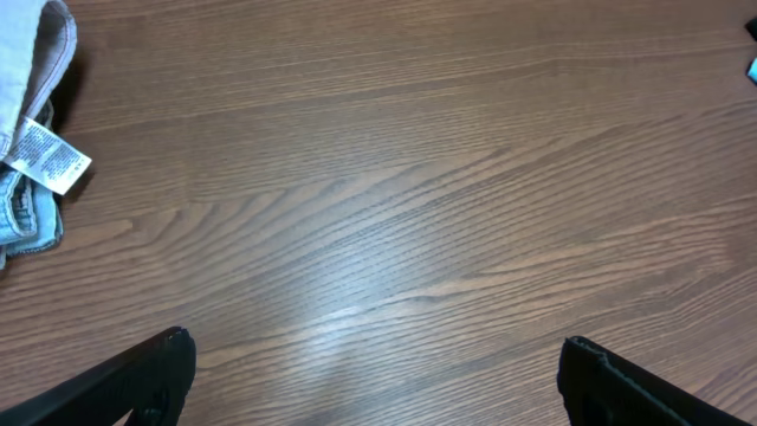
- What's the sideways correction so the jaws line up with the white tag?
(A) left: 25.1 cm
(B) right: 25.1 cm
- A
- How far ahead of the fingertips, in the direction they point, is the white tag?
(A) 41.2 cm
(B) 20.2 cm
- B
